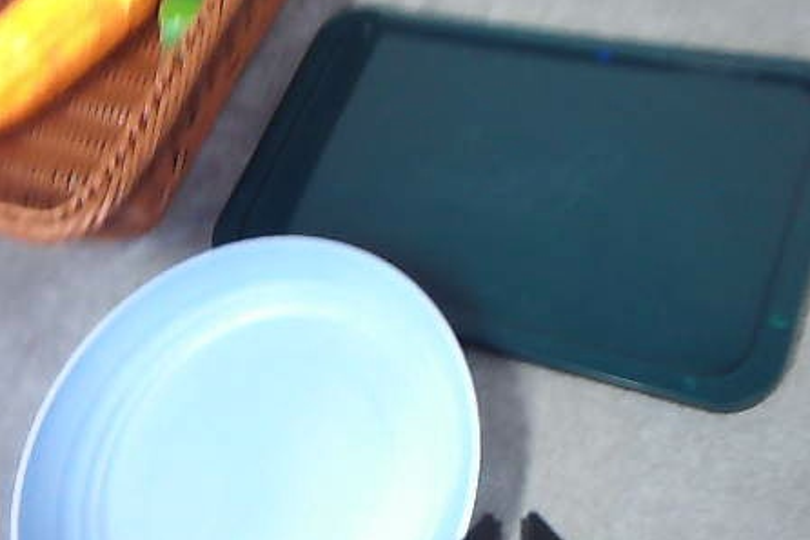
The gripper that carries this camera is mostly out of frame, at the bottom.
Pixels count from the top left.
> How much farther forward along the approach axis is the light-blue plate located at x=240, y=480 than the fingertips?
197 mm
> How much farther forward along the approach axis is the yellow-orange corn located at x=49, y=31 than the fingertips?
339 mm
> How much farther forward along the approach axis is the brown wicker basket located at x=20, y=180 than the fingertips?
332 mm
> How much farther forward along the approach axis is the flat dark tray located at x=565, y=200 than the fingertips?
253 mm
> The yellow-orange corn located at x=49, y=31 sits on which side of the fingers, left or right?
Left
> To get the yellow-orange corn located at x=49, y=31 straight ahead of the gripper, up or down in its camera view?
Up
> How far left or right of the fingertips is the flat dark tray located at x=565, y=200?
Right 26 mm
> You're trying to reach the light-blue plate located at x=240, y=480. Move left or right?
Left
